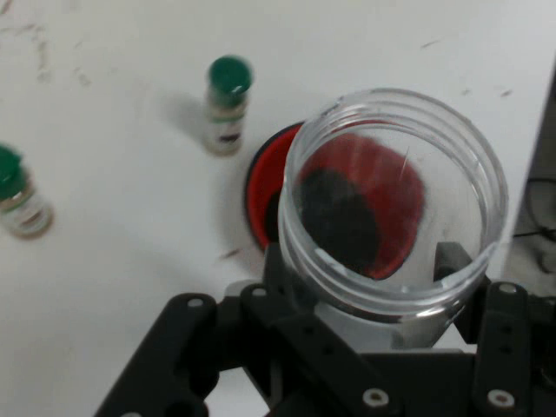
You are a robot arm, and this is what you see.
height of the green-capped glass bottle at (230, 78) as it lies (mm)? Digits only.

104

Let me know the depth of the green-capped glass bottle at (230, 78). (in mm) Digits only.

421

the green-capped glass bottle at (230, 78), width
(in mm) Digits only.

33

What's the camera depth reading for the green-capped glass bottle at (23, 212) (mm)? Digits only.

409

